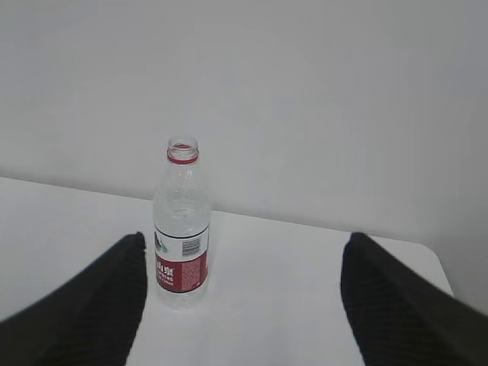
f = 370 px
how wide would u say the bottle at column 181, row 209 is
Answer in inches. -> About 2.3 inches.
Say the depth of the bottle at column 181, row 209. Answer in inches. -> About 15.3 inches.
